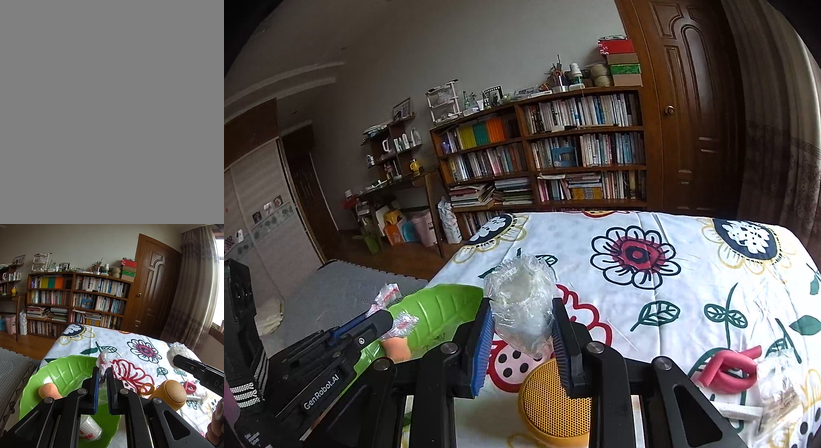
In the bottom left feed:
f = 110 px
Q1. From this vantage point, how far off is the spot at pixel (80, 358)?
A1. Roughly 25.1 centimeters from the viewpoint.

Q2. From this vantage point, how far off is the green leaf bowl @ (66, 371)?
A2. Roughly 22.7 centimeters from the viewpoint.

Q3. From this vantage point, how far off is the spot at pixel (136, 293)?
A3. Roughly 162.2 centimeters from the viewpoint.

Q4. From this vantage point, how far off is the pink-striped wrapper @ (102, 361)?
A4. Roughly 11.7 centimeters from the viewpoint.

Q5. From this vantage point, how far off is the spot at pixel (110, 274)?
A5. Roughly 142.2 centimeters from the viewpoint.

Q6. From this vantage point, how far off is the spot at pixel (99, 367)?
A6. Roughly 11.6 centimeters from the viewpoint.

